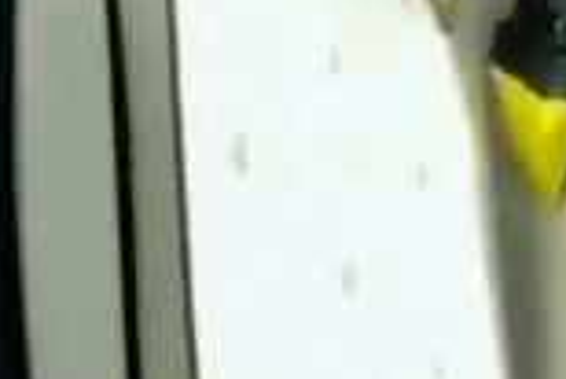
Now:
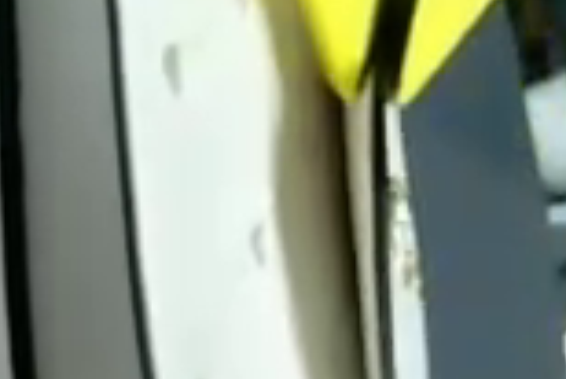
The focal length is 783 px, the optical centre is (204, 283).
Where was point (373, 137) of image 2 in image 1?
moved
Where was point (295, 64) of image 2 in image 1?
moved
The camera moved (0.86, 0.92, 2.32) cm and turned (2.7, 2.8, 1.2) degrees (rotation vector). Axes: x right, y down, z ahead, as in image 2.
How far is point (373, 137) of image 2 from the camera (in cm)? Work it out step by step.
In image 1: it moved, so can't triangulate
Estimated depth ~ 15.8 cm
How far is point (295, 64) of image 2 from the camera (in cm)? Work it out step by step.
In image 1: it moved, so can't triangulate
Estimated depth ~ 15.2 cm
